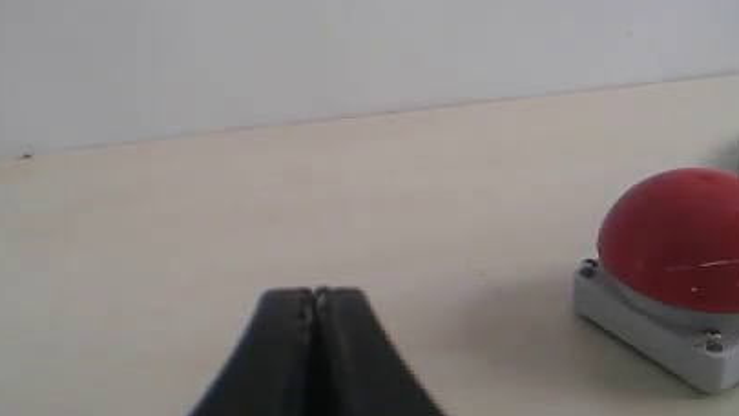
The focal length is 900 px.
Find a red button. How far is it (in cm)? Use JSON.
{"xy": [696, 238], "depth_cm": 40.1}
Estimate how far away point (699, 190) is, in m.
0.413
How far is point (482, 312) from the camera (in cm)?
47.2
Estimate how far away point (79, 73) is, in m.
0.686
